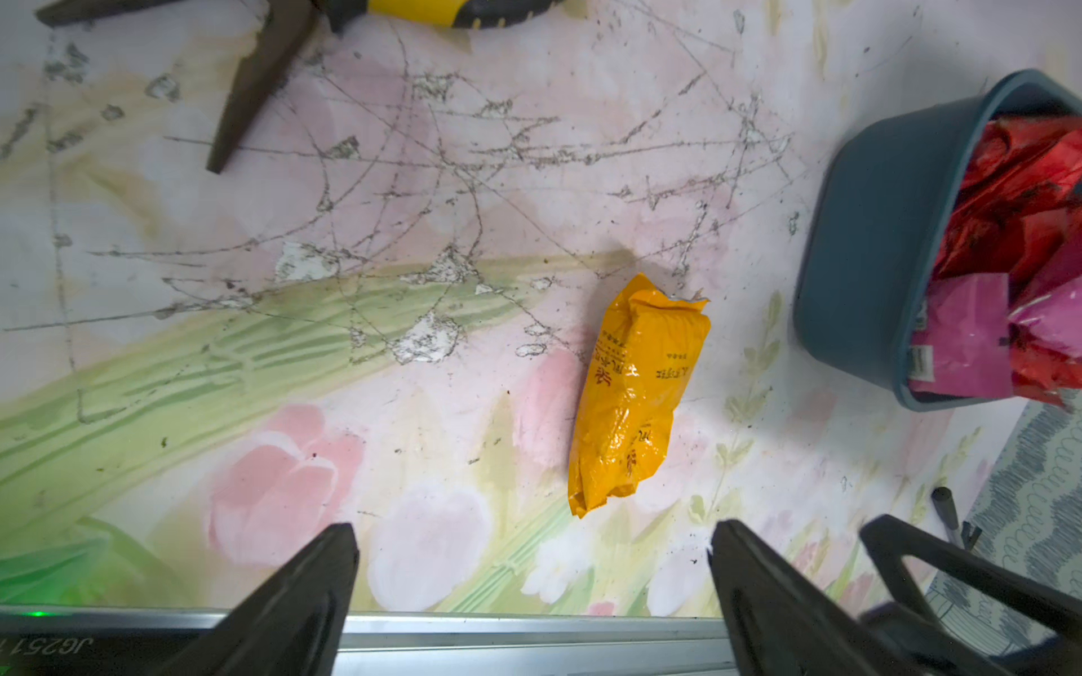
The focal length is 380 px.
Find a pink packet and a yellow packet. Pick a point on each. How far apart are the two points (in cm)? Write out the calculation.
Pink packet: pixel (959, 348), depth ≈ 17.8 cm
Yellow packet: pixel (648, 348), depth ≈ 16.6 cm
Gap across the image ≈ 15.1 cm
Depth gap = 17.8 − 16.6 = 1.2 cm
Total distance = √(gap across the image² + depth gap²) = √(15.1² + 1.2²) = 15.1 cm
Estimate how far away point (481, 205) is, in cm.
15.6
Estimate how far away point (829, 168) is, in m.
0.234
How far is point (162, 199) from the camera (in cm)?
11.7
